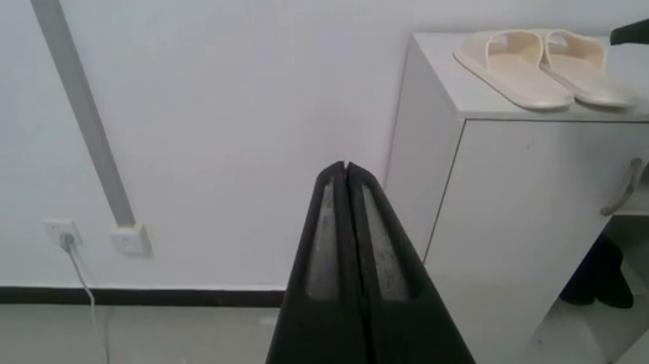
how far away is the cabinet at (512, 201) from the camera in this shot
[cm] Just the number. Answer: 46.5
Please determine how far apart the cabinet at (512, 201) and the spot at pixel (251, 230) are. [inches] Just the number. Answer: 19.0
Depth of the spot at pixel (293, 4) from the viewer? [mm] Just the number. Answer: 560
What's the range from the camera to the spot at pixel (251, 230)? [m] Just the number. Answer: 0.780
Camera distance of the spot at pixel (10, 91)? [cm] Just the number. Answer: 59.2
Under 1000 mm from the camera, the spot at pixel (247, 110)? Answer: yes
